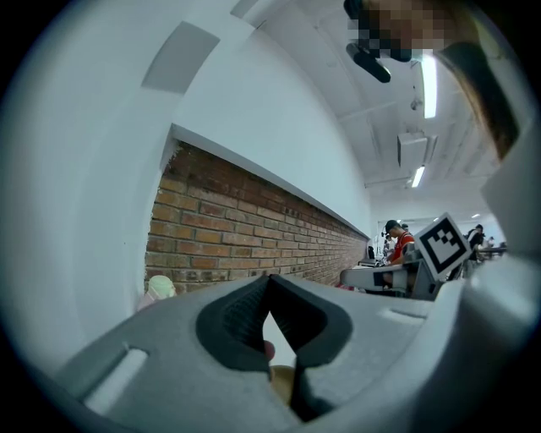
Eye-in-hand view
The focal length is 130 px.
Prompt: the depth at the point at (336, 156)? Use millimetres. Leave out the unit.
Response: 1247

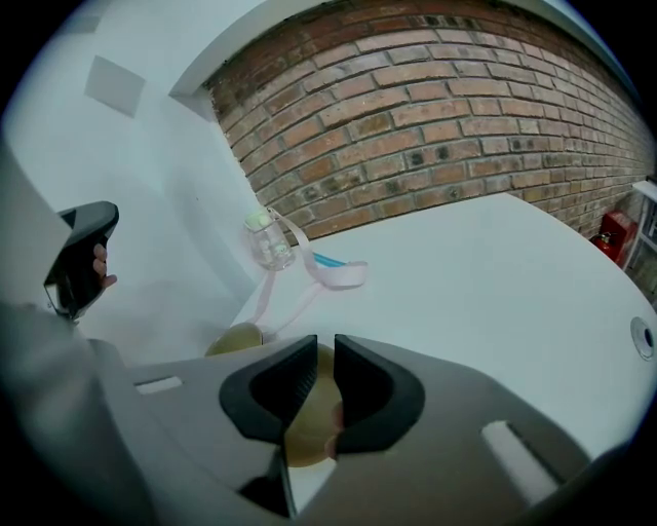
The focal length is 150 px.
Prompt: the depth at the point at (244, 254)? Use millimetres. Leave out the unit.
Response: 434

